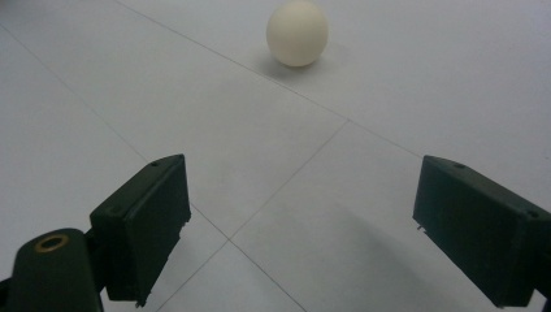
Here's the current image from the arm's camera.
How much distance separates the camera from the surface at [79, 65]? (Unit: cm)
21.1 cm
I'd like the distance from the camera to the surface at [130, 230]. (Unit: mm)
62 mm
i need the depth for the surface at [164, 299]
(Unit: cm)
10.8 cm
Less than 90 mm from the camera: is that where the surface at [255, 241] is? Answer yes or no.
no
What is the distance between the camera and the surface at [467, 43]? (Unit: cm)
20.2 cm
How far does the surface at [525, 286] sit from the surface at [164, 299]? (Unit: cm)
11.2 cm
